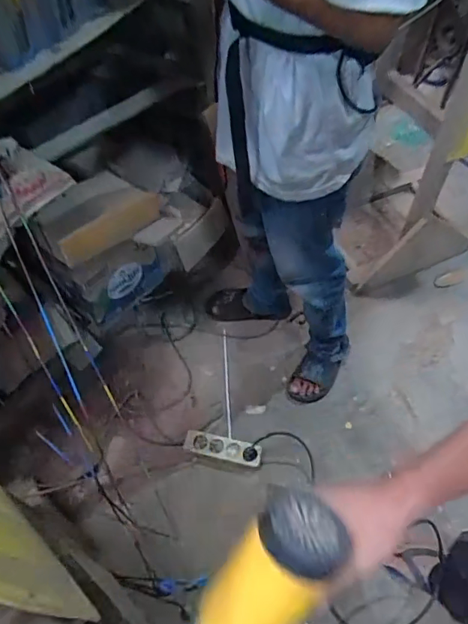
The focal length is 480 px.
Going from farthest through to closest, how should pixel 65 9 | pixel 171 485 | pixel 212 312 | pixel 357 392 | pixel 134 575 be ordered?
pixel 212 312 → pixel 357 392 → pixel 171 485 → pixel 134 575 → pixel 65 9

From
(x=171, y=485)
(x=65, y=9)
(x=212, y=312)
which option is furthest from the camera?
(x=212, y=312)

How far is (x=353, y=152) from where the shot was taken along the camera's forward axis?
0.804 metres

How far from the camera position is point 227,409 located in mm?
1360

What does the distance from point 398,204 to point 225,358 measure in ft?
3.235

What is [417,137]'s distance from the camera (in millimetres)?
2209

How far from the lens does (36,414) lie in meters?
1.265

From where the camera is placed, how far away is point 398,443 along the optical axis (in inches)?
52.28

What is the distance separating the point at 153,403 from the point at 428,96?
1191mm

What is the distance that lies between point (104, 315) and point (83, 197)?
40.7 centimetres

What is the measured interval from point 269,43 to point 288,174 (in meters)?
0.186

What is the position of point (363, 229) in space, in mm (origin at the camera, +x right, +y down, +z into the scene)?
(498, -316, 1836)

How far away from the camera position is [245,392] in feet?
5.149

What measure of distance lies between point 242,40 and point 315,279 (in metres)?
0.564

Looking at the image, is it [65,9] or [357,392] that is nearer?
[65,9]

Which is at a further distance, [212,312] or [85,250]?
[212,312]

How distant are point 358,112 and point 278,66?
167 mm

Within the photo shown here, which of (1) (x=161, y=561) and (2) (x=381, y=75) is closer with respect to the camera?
(1) (x=161, y=561)

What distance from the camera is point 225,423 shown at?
1319mm

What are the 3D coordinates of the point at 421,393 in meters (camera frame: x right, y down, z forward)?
(0.546, 0.237, 1.395)

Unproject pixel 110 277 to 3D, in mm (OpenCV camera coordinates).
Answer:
(-345, -97, 1340)

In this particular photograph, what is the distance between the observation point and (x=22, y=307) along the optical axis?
1.118 m

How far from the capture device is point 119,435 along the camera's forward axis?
1298mm
